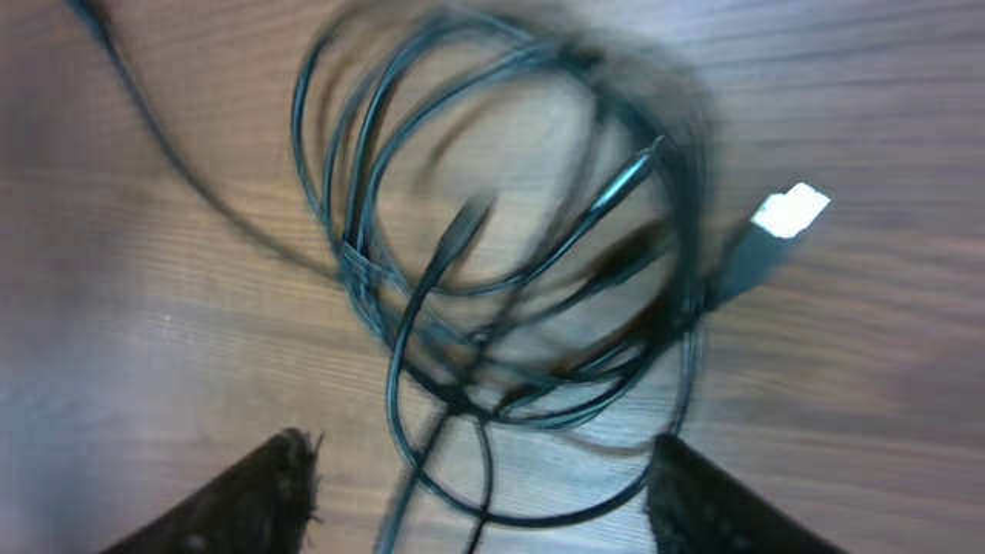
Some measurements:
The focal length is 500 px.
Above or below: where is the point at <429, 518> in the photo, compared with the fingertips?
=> below
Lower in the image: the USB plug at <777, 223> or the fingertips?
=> the fingertips
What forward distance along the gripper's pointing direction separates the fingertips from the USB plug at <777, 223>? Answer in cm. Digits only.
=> 9.5
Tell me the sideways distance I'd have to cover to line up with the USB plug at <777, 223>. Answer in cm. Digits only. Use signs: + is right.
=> 10.1
